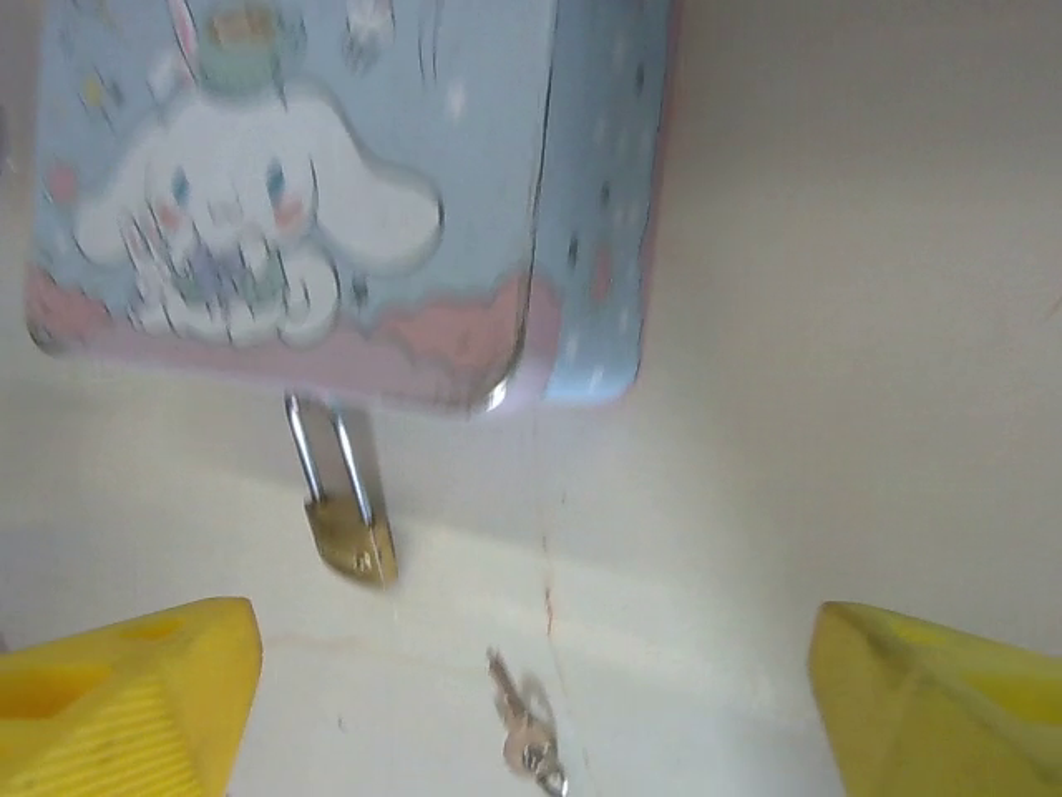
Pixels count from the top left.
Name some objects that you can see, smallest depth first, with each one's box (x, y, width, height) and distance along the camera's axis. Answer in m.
1. blue cartoon tin box: [27, 0, 650, 410]; 0.123 m
2. small metal key: [488, 651, 81, 146]; 0.198 m
3. brass padlock: [285, 394, 113, 195]; 0.207 m

